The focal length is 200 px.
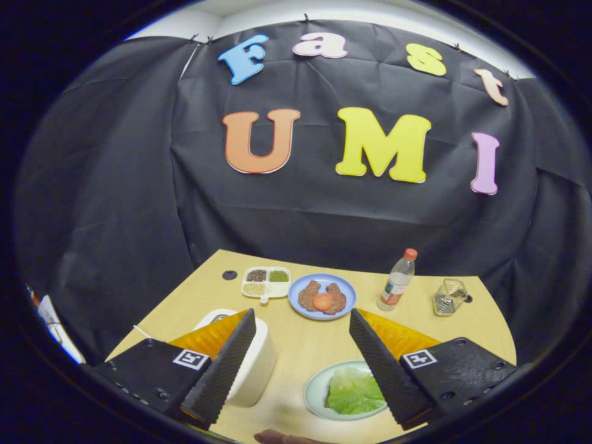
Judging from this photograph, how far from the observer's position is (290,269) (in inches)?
27.72

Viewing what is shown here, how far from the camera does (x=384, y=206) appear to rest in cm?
73.0

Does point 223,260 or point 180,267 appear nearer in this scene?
point 223,260

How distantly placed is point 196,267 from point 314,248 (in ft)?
2.183

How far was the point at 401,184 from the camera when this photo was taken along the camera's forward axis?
0.684m

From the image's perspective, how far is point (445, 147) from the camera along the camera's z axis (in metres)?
0.567

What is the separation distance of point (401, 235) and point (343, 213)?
0.903 ft

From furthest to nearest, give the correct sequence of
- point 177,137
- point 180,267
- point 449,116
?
point 180,267 → point 177,137 → point 449,116

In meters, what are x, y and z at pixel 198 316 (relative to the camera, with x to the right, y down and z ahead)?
(-0.278, 0.300, 0.449)

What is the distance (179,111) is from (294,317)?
1069 millimetres

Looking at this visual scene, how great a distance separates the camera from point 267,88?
0.646 meters

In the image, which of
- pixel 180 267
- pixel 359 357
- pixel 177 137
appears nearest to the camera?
pixel 359 357

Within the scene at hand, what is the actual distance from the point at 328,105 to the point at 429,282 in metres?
0.881

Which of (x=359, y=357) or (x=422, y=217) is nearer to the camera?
(x=359, y=357)

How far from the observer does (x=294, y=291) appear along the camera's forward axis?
577mm

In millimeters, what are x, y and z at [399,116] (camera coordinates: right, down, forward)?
(390, -468, 578)

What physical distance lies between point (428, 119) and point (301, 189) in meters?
0.630

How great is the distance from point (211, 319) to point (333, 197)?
0.639 metres

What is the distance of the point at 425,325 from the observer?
1.347ft

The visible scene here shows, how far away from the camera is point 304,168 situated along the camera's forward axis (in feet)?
2.454

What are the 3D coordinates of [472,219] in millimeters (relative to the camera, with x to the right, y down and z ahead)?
(796, -21, 627)

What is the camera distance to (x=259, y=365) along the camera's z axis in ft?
0.757

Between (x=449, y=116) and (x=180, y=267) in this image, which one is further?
(x=180, y=267)
